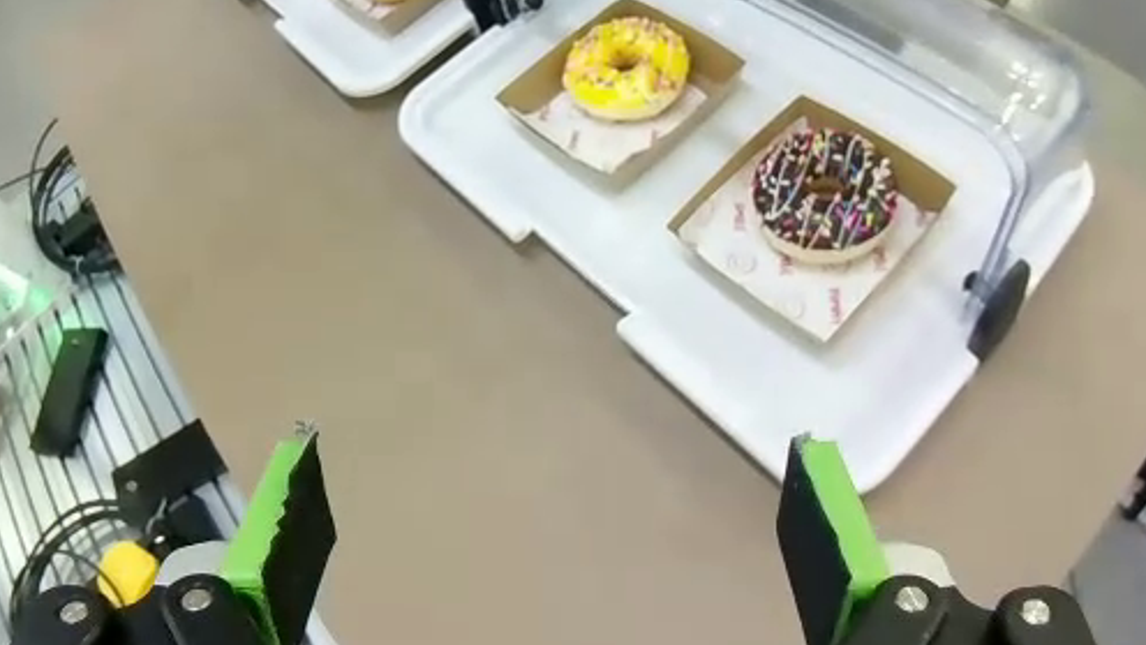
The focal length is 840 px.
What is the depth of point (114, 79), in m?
0.872
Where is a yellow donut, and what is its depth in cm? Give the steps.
Pixel: (627, 70)
Edges: (564, 68), (689, 68)
Apparent span = 689 - 564 = 125 px
True span ~ 9.3 cm
Depth = focal length * true span / apparent span = 840 * 9.3 / 125 = 62.5 cm
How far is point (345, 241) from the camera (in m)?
0.636
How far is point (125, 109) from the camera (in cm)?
82.7
